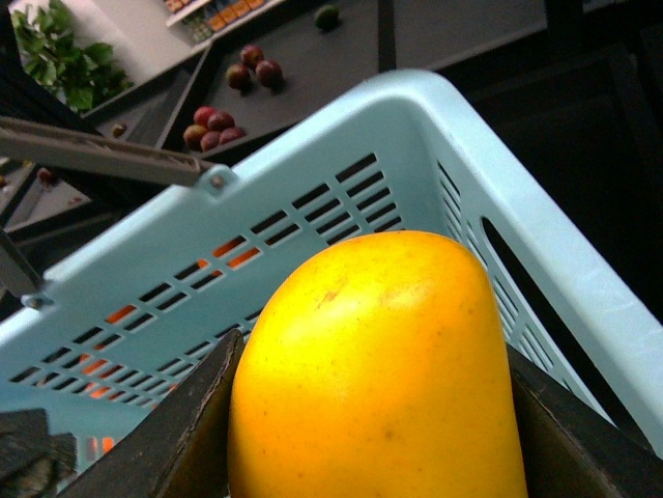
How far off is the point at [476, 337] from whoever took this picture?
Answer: 0.071 m
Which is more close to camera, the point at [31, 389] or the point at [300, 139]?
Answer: the point at [300, 139]
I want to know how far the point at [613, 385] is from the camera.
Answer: 0.124 m
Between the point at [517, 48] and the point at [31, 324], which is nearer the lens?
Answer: the point at [31, 324]
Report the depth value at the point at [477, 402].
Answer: 0.069 m
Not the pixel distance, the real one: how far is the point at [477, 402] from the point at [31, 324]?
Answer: 0.271 m
